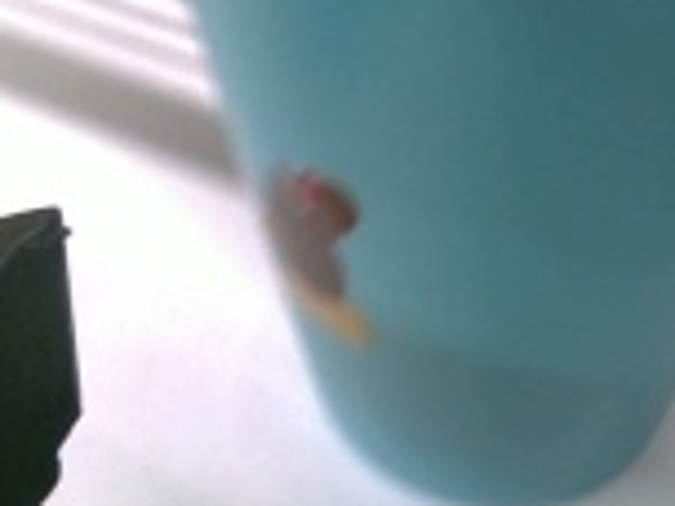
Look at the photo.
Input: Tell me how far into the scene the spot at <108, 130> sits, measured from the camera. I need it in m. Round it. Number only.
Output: 0.24
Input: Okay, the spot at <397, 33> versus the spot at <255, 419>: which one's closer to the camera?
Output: spot at <397, 33>
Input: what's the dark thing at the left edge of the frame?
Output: Probably a gripper finger
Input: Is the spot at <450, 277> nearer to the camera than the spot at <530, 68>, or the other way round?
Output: spot at <530, 68>
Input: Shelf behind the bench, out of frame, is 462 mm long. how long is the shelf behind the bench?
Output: 462 mm
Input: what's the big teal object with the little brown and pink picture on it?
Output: It looks like a cup, with the picture printed on its side.
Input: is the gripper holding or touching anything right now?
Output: No, nothing visible
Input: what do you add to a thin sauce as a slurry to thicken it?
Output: Cornstarch mixed with cold water
